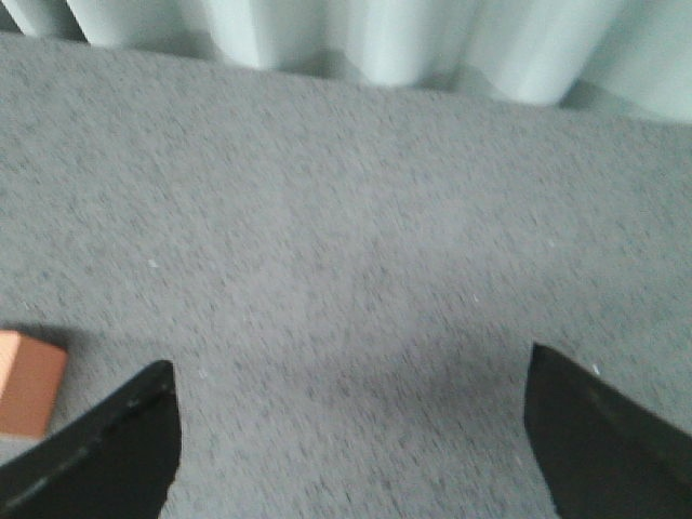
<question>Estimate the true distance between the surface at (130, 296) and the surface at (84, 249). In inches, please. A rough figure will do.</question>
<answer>approximately 2 in</answer>
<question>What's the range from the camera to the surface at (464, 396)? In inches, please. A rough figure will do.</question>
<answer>approximately 15 in</answer>
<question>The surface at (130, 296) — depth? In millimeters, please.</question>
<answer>approximately 391 mm</answer>
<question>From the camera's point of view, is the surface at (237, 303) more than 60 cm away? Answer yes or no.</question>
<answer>no</answer>
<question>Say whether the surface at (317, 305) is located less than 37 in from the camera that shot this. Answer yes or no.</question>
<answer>yes</answer>
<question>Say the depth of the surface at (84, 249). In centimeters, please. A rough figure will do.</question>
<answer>approximately 40 cm</answer>
